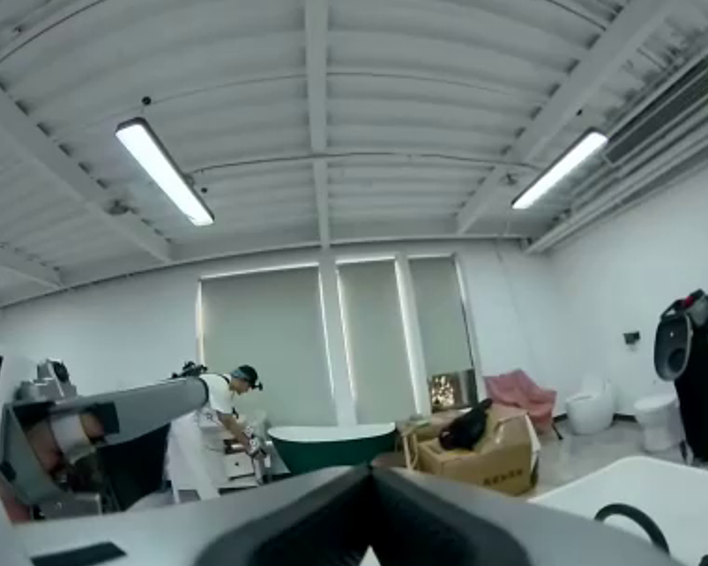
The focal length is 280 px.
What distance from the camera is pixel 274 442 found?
230.8cm

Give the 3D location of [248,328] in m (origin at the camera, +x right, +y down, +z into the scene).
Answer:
(-1.285, 0.534, 3.285)

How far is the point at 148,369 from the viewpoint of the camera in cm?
290.4

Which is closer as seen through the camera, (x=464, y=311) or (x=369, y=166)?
(x=369, y=166)

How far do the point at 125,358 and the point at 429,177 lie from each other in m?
4.088

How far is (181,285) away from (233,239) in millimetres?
916

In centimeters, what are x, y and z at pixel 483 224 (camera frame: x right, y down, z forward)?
(175.8, -83.9, 359.9)

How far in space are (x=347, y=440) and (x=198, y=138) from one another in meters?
2.703

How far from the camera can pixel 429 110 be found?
1.914m

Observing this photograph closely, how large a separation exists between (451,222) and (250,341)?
2953 millimetres

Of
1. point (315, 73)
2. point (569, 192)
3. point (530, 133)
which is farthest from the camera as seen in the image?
point (569, 192)

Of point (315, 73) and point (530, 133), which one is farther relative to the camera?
point (530, 133)

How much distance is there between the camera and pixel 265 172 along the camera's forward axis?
2379mm

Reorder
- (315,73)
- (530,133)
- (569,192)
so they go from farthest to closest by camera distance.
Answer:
(569,192)
(530,133)
(315,73)

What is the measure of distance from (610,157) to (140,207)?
4.493 m

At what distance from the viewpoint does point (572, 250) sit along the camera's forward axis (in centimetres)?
331.9

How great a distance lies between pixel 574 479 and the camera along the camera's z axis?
1555 mm

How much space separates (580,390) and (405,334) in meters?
2.501

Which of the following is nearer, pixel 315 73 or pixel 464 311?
pixel 315 73

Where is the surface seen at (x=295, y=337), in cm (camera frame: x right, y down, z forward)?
(-71.2, 65.1, 329.6)

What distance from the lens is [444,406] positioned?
320.8cm

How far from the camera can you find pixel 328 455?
215.8 cm

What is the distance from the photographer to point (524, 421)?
5.597 feet
